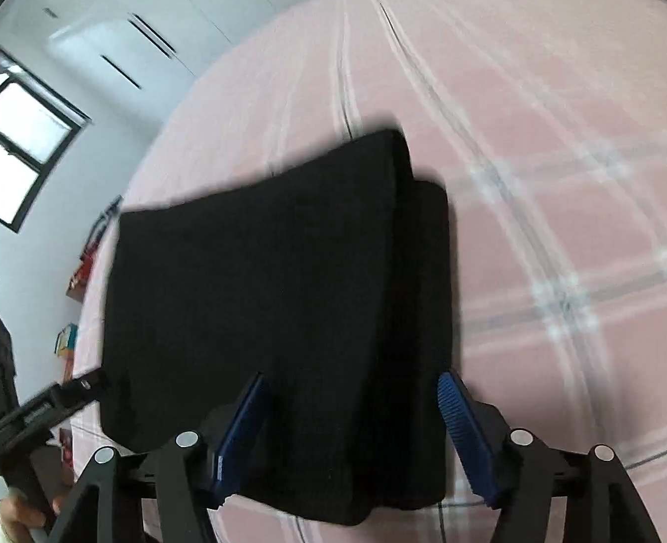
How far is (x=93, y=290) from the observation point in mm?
442

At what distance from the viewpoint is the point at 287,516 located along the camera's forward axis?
12.1cm

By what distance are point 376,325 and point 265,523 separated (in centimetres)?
12.9

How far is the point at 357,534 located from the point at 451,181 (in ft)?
0.633

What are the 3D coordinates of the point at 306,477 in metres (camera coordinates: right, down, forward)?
(-0.012, 0.078, 0.098)

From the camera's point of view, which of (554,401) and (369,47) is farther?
(369,47)

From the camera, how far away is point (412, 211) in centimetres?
13.9

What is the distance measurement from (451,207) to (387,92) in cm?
14.9

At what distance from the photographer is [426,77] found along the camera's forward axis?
0.223 m

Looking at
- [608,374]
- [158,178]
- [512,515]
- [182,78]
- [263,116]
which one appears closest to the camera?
[512,515]

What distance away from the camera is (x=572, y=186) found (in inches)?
4.96

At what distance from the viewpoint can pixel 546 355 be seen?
0.103 metres

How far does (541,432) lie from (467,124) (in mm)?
187

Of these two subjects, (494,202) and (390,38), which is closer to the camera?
(494,202)

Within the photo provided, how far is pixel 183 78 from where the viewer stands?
1.630 m

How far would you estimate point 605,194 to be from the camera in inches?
4.48

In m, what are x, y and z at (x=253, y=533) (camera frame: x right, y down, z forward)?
(-0.049, 0.147, 0.125)

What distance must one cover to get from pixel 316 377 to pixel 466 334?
0.224 ft

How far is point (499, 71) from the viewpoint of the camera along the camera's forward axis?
188 millimetres

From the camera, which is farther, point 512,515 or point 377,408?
point 377,408

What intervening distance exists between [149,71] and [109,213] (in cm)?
108.4

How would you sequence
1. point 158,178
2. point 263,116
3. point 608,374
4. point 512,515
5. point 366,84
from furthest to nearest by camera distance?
point 158,178 > point 263,116 > point 366,84 > point 608,374 > point 512,515

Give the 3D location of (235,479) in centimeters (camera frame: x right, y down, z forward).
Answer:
(-2.9, 5.6, 6.8)
